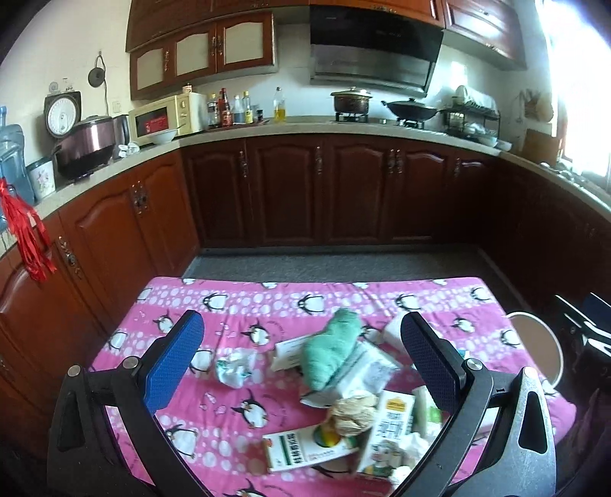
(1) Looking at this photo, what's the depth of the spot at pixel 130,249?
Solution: About 0.774 m
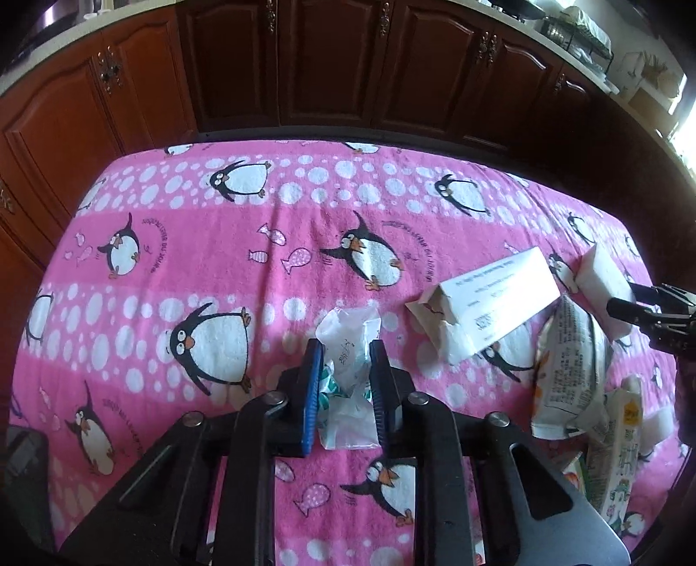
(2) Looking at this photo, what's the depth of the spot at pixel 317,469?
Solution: About 0.112 m
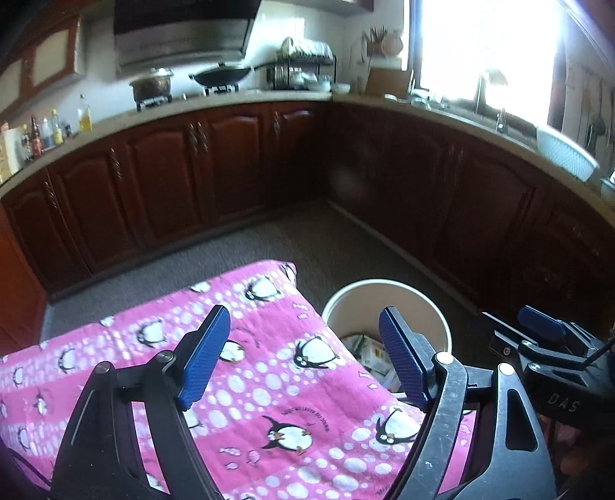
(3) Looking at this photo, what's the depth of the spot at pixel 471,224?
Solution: About 0.813 m
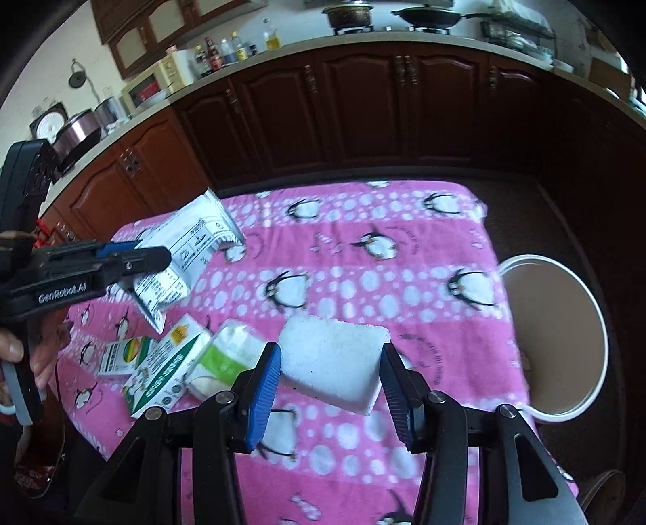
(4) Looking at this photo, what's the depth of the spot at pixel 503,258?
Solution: About 0.824 m
